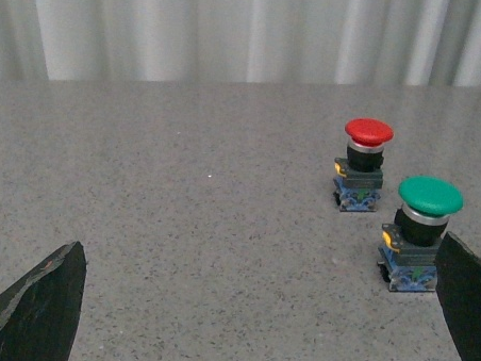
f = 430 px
Q: In terms of distance to the camera, which is greater: the red-capped button @ (367, 132) or the green button @ (431, 196)?
A: red-capped button
Q: Is the red-capped button @ (367, 132) more than 2 in wide, edge to edge?
A: No
